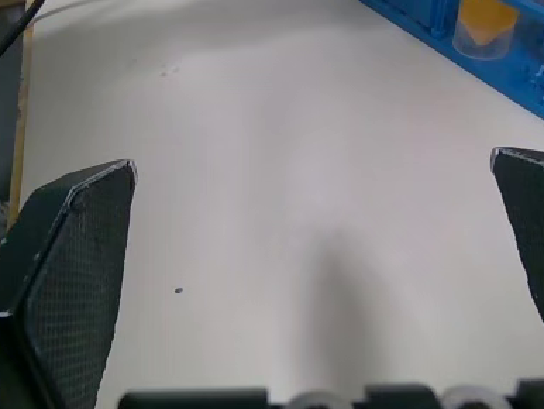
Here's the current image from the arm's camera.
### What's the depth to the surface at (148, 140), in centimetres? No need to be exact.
24

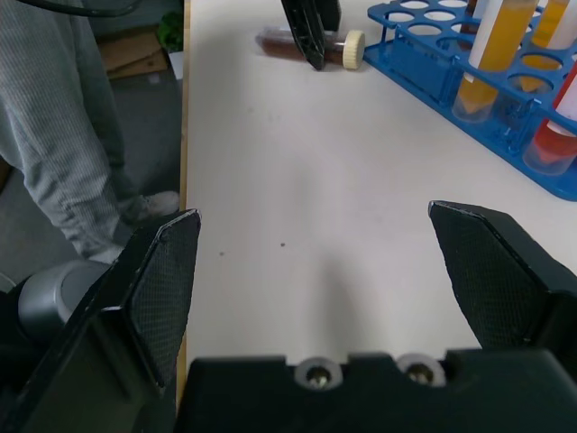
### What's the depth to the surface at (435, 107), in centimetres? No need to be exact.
29

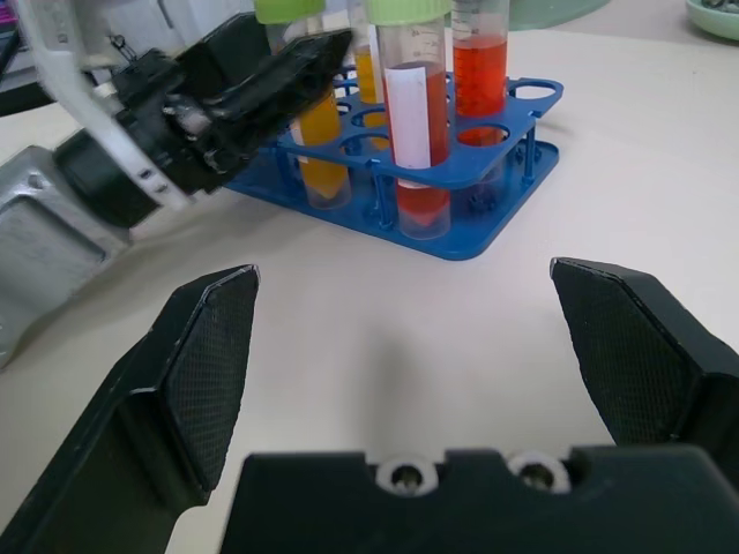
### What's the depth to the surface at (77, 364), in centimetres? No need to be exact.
20

